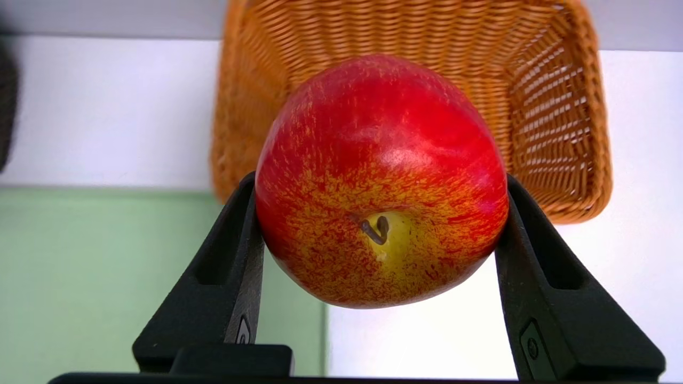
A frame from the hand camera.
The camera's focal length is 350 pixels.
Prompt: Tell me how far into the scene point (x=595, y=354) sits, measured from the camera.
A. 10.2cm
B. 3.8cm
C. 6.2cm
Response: C

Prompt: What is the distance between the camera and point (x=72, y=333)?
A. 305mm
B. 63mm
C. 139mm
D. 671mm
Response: A

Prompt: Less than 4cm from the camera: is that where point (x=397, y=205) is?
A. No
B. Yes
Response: A

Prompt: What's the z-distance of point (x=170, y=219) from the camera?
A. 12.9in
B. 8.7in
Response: A

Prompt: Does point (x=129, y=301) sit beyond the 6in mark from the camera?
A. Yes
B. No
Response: A

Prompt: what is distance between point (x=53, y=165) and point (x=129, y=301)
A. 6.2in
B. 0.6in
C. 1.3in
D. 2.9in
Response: A

